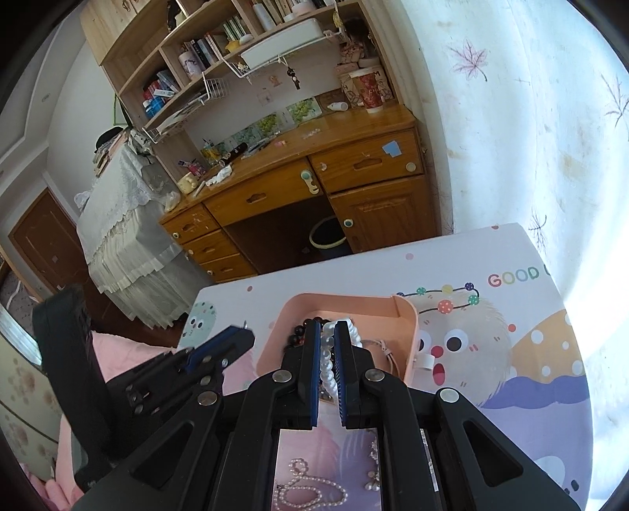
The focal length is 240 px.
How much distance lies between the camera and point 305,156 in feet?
2.309

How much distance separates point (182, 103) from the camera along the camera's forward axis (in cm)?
86.0

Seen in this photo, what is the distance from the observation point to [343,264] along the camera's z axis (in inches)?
15.60

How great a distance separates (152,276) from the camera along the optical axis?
1270mm

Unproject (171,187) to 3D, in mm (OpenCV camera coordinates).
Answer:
(-888, -478, 1142)

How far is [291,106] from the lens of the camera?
1.039m

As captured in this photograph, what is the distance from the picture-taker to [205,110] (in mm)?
1046

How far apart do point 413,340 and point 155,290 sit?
1.722 meters

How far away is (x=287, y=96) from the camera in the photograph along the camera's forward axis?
996 millimetres

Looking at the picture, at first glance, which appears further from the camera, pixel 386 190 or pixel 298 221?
pixel 298 221

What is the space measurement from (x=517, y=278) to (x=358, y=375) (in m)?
0.301

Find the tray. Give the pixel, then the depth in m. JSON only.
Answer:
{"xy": [409, 314], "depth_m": 0.264}

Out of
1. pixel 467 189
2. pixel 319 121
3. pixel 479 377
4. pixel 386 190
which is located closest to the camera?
pixel 479 377

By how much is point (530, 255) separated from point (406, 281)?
0.662 ft

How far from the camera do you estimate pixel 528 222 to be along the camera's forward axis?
271 millimetres

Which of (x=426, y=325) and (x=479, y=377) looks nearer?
(x=479, y=377)

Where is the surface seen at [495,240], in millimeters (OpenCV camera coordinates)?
(261, -44, 302)

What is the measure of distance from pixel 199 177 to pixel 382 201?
1008 millimetres

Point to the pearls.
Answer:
(326, 361)
